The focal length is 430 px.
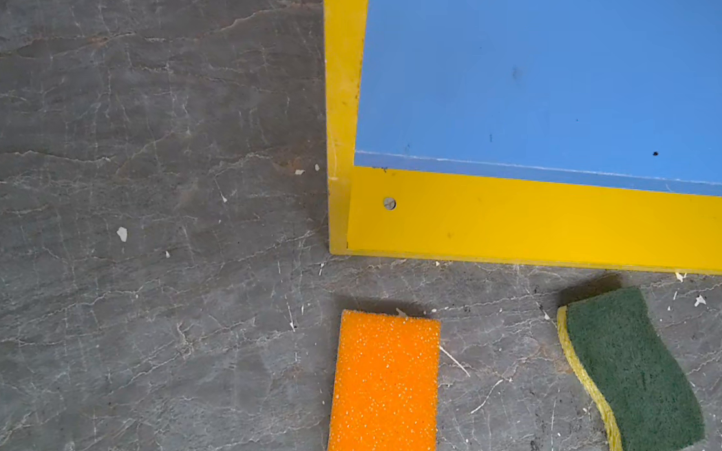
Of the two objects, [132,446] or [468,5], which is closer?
[468,5]

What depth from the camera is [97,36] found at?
0.382 m

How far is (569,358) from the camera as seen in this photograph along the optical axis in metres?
0.306

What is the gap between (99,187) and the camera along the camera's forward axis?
0.339 m

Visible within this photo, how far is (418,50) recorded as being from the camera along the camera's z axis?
21.7 centimetres

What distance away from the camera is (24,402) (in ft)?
0.943

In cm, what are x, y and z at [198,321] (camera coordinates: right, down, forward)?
(-11.0, 6.3, 30.9)

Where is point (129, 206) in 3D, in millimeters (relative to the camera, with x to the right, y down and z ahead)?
(-165, -11, 335)

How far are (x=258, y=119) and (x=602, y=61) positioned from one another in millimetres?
250

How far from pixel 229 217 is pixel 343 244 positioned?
9.1cm

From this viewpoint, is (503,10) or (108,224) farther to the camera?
(108,224)

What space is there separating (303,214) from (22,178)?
0.198 m

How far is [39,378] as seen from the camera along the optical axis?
29.3cm

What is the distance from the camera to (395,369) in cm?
28.3

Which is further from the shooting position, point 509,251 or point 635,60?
point 509,251

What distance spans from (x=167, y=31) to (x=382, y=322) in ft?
0.945

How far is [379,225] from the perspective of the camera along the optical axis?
32.6cm
